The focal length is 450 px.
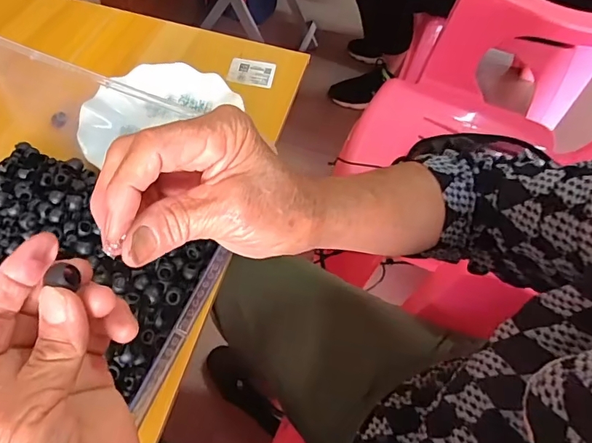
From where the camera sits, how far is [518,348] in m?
0.301

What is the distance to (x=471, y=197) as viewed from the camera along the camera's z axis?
13.63 inches

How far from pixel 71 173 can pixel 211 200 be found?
275 millimetres

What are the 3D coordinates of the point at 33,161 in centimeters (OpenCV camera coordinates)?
(-26.9, -6.1, 42.2)

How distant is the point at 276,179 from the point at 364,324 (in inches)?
12.53

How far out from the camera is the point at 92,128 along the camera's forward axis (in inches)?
18.43

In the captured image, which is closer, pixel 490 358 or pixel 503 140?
pixel 490 358

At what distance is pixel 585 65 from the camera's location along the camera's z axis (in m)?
1.042

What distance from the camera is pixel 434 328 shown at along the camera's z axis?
545 mm

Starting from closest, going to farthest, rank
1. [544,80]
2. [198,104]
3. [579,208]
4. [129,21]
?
1. [579,208]
2. [198,104]
3. [129,21]
4. [544,80]

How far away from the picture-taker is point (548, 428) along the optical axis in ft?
0.819

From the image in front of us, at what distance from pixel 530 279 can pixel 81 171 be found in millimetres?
382

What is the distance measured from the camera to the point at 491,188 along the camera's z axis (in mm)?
342

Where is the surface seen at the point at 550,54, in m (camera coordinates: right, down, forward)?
(0.531, -0.368, 1.036)

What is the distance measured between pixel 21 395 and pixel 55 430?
0.019 m

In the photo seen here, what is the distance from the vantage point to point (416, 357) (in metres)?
0.493

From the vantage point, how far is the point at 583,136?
129.4 centimetres

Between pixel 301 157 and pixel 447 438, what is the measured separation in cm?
92.8

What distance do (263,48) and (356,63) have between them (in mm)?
809

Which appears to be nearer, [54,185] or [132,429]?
[132,429]

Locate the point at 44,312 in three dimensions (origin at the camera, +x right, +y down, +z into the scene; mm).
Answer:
(-109, 39, 187)

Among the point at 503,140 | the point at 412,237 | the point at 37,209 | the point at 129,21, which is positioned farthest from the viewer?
the point at 503,140
